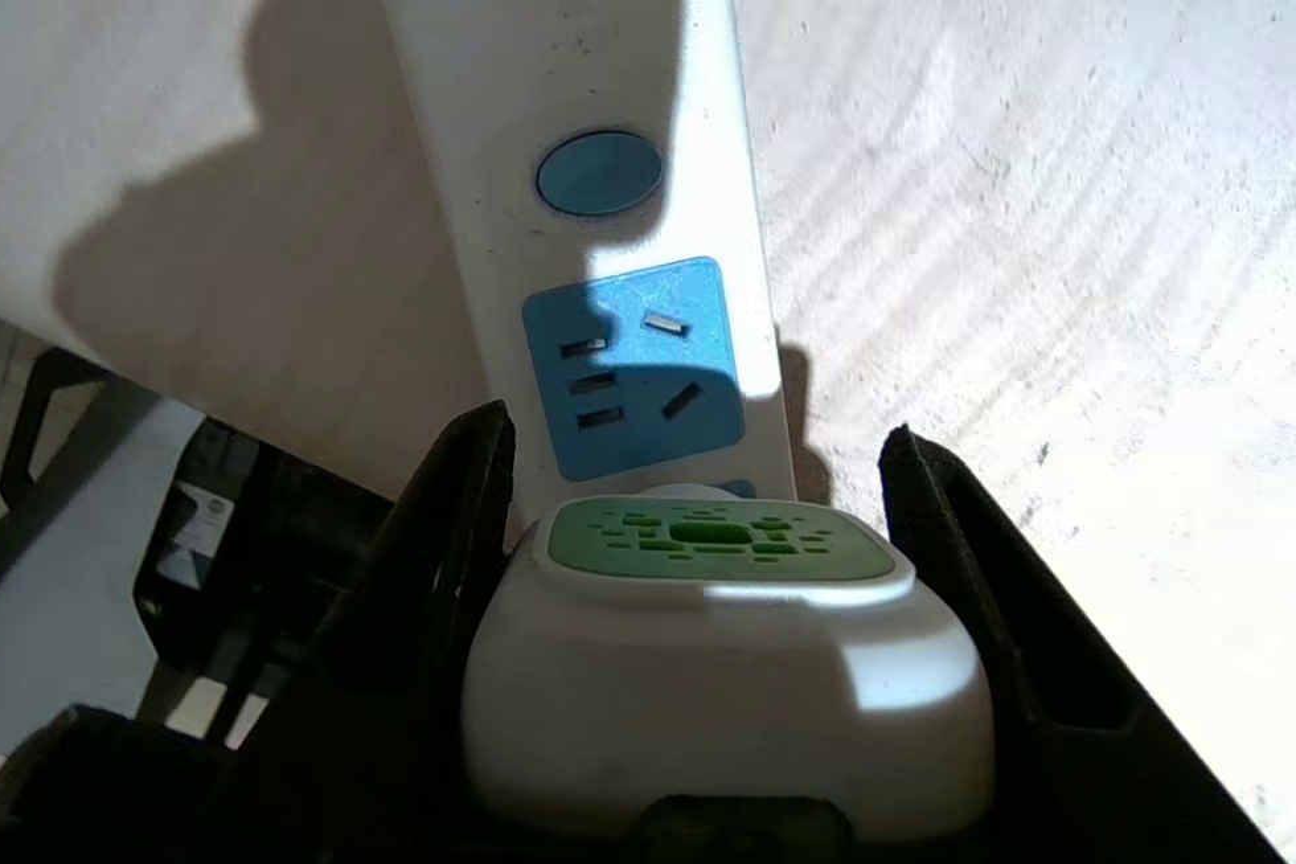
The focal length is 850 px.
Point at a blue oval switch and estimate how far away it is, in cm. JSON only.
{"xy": [599, 172], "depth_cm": 13.7}
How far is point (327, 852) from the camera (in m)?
0.065
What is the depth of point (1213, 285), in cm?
19.8
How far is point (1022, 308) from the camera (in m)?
0.198
